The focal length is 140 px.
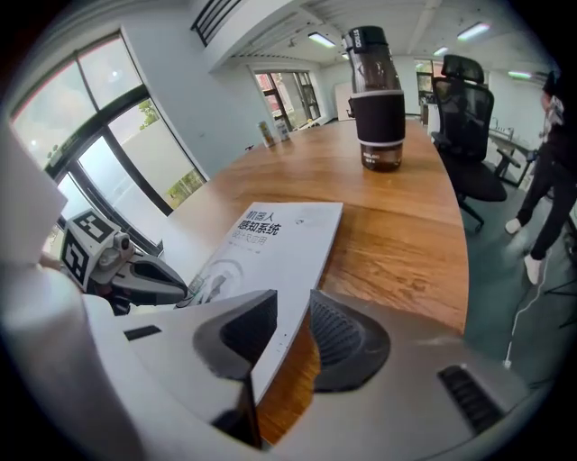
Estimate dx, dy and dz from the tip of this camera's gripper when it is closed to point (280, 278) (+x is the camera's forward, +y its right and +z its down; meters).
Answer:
(0.041, -0.004, 0.006)

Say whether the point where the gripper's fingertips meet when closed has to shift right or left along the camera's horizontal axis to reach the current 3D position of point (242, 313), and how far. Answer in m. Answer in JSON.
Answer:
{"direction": "left", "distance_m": 0.019}

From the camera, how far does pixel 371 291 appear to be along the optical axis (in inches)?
4.52

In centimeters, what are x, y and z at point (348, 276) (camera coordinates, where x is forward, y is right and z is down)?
(13.4, 6.1, 5.4)

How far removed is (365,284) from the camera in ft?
0.398

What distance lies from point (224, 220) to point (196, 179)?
287.7 centimetres

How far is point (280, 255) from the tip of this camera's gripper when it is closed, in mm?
66

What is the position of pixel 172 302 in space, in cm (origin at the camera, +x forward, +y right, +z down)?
(13.9, -16.4, 10.7)

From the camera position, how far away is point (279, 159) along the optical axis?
469 millimetres

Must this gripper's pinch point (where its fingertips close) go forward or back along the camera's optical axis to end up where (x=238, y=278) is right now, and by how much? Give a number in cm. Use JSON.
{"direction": "forward", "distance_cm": 6.2}

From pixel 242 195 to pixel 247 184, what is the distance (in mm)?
74

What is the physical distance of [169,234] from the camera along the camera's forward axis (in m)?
0.422

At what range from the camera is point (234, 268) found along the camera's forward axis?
0.599 feet

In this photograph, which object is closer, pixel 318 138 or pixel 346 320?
pixel 346 320

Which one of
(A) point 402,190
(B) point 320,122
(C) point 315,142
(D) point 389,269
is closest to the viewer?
(D) point 389,269

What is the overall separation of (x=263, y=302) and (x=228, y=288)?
0.107 meters

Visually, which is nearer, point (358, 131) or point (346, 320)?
point (346, 320)

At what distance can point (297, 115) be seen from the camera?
3.893m

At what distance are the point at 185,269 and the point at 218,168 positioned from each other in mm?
2784

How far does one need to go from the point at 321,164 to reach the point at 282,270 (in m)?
0.287

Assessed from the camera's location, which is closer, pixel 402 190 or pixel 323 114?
pixel 402 190

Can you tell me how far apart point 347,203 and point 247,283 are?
186mm

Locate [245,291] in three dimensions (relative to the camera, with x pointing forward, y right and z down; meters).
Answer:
(0.152, -0.055, 0.079)

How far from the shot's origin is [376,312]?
0.064 meters

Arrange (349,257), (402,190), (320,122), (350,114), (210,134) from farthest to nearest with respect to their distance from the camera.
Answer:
(320,122)
(350,114)
(210,134)
(402,190)
(349,257)

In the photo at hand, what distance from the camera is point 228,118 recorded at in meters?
2.196

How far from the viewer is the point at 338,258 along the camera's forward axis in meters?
0.152
